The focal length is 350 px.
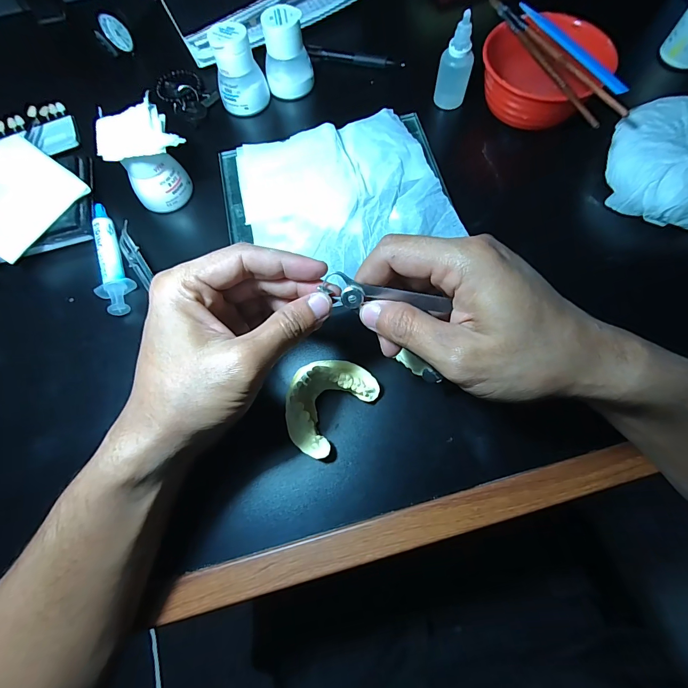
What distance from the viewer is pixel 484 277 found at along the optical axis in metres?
0.166

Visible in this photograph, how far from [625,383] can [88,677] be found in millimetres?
310

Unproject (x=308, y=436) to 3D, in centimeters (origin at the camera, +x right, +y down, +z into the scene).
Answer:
(-2.5, 6.4, 24.8)

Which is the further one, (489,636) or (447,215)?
(489,636)

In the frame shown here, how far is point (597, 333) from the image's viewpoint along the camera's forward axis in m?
0.169

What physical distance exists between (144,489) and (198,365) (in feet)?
0.246

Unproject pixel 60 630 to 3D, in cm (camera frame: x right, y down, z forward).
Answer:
(-14.0, 14.1, 17.4)

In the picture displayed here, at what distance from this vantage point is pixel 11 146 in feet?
1.042

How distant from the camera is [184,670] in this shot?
0.876 m

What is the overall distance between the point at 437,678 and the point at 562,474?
0.827ft

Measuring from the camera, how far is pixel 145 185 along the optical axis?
0.309m

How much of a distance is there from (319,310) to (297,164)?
186mm

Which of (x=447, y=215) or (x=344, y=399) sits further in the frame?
(x=447, y=215)

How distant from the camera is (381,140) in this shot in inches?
12.85

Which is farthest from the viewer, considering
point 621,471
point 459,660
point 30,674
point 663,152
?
point 459,660

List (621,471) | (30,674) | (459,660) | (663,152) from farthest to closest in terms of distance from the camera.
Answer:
(459,660)
(663,152)
(621,471)
(30,674)

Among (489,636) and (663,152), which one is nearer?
(663,152)

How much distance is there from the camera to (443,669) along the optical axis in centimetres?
34.5

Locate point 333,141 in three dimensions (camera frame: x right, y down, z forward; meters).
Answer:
(-0.010, -0.187, 0.326)

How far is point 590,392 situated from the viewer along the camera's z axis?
0.171 m

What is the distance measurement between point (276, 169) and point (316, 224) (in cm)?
6.9

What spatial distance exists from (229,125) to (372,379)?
0.326 m

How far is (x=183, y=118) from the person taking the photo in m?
0.359
